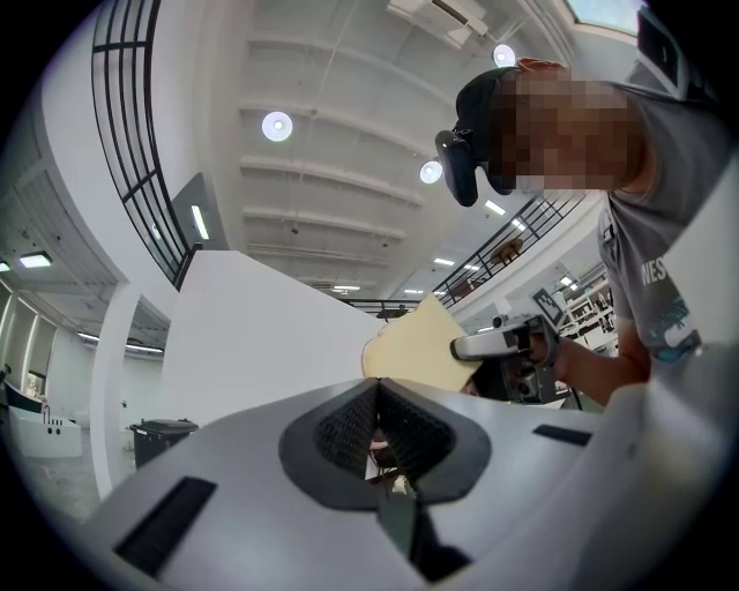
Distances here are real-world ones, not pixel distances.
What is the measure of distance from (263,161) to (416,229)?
5506mm

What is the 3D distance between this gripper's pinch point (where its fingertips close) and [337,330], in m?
2.636

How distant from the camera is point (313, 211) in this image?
5.136 m

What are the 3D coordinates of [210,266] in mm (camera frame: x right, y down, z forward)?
(-2670, -476, 2262)

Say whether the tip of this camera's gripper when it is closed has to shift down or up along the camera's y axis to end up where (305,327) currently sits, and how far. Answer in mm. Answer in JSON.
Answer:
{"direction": "down", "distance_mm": 429}

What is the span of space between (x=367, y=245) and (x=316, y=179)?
3.100 metres

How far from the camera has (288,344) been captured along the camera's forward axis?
2.244 meters

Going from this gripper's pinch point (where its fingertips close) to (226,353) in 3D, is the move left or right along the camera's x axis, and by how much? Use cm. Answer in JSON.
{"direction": "left", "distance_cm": 190.8}

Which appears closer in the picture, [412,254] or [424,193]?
[424,193]

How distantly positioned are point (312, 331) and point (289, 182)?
14.170ft

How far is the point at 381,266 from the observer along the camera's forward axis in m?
7.914

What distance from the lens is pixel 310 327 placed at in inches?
98.24

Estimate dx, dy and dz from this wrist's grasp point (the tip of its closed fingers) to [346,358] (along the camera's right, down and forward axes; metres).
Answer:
(-0.381, 0.885, 2.360)

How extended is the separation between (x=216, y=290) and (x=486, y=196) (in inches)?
291.17

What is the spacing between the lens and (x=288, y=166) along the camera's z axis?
371.6cm

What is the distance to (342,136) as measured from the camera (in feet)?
11.394

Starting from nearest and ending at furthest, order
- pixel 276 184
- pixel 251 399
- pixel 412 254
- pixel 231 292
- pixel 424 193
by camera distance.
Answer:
pixel 251 399 → pixel 231 292 → pixel 276 184 → pixel 424 193 → pixel 412 254

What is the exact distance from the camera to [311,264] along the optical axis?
6.921 metres

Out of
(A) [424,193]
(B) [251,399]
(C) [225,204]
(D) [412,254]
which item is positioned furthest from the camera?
(D) [412,254]

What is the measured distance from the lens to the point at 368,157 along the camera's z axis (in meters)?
4.079

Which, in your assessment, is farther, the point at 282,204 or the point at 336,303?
the point at 282,204

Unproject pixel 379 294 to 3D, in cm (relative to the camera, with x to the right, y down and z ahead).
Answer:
(38.3, 0.9, 956.7)

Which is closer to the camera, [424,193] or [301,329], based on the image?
[301,329]

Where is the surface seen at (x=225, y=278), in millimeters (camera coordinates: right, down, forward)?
(-2323, -254, 2290)

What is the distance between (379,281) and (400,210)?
399.0 centimetres

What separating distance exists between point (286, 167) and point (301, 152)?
55.2 centimetres

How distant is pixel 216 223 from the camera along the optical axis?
3100mm
